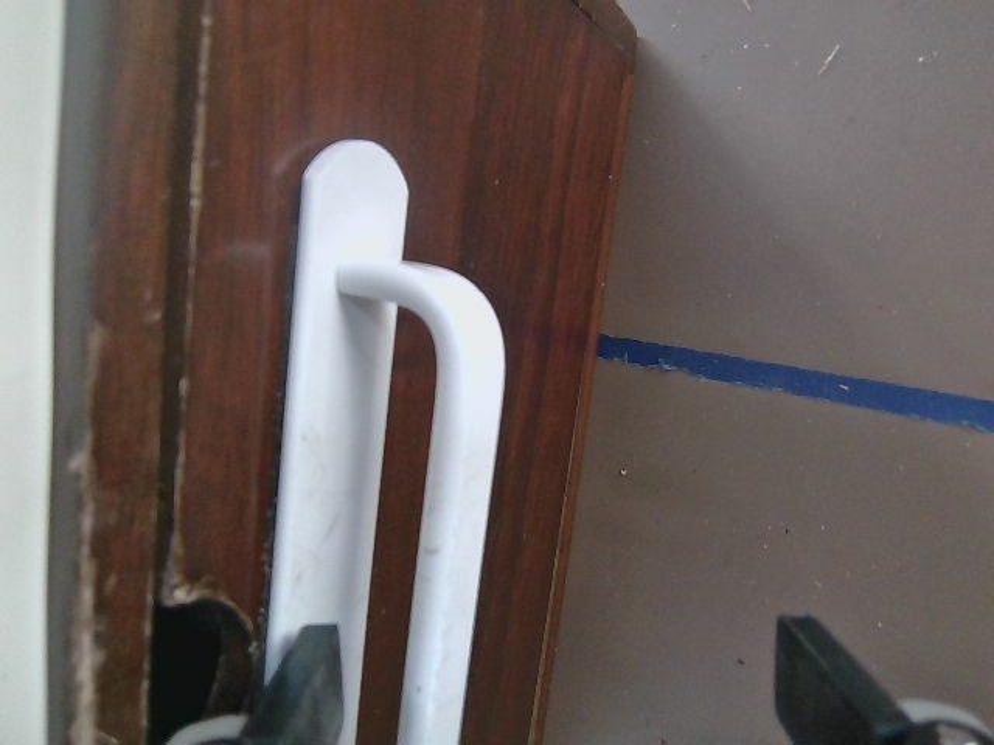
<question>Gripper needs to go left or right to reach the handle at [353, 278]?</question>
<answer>left</answer>
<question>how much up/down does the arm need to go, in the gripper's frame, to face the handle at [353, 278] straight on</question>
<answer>up: 0.078 m</answer>
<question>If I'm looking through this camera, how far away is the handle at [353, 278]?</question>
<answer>0.132 m</answer>
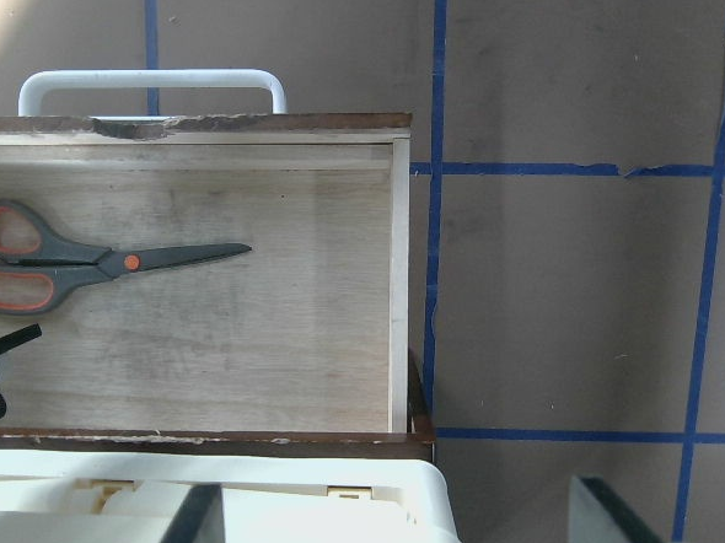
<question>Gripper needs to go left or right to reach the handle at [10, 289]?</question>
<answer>left</answer>
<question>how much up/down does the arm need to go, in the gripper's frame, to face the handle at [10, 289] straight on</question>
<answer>up: 0.031 m</answer>
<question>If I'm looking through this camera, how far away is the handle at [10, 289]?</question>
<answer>0.385 m</answer>
